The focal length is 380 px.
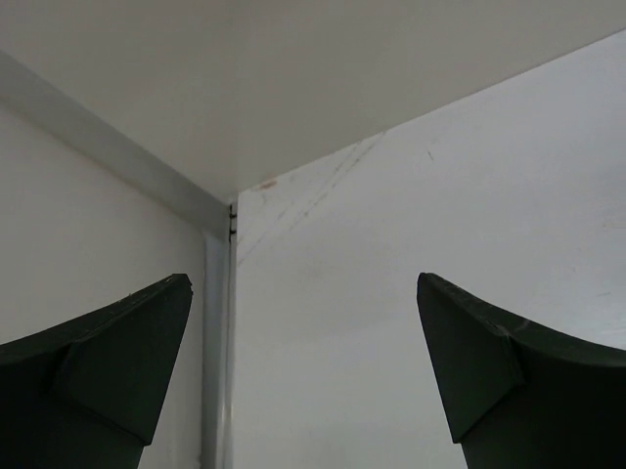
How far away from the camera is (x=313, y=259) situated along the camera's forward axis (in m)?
0.484

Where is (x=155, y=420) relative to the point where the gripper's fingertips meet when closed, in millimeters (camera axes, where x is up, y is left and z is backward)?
(-41, 45, 30)

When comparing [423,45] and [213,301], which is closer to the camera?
[423,45]

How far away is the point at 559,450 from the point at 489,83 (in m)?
0.474

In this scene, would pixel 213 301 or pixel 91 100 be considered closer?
pixel 91 100

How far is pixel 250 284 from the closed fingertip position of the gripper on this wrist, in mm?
380

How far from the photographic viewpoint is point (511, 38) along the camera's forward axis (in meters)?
0.402

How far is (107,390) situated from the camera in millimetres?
92

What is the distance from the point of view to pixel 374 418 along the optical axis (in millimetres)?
373

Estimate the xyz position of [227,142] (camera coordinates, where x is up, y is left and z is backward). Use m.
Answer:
(0.128, 0.116, -0.501)

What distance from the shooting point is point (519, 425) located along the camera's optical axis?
0.075m

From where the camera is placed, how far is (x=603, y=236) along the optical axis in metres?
0.340

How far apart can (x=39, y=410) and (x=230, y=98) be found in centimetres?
41.9

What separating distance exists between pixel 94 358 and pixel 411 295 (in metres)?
0.353

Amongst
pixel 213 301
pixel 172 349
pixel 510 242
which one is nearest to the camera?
pixel 172 349

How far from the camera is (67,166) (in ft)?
1.523

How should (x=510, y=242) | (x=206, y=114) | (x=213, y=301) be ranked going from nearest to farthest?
1. (x=510, y=242)
2. (x=206, y=114)
3. (x=213, y=301)

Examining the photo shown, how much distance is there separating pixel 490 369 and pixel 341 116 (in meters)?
0.433

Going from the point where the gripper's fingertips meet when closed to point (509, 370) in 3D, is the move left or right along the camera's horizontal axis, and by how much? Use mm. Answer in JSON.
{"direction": "right", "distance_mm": 46}

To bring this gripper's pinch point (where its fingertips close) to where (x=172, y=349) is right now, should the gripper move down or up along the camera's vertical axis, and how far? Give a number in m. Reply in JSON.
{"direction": "down", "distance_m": 0.022}

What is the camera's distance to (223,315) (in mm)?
522

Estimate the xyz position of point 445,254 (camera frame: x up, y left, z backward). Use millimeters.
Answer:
(-15, -137, -404)

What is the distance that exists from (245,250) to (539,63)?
43.4cm

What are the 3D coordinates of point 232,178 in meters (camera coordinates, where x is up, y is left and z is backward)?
(0.092, 0.124, -0.569)

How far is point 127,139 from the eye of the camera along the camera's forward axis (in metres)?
0.480

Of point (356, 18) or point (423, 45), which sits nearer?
point (356, 18)

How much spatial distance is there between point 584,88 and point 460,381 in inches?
17.00
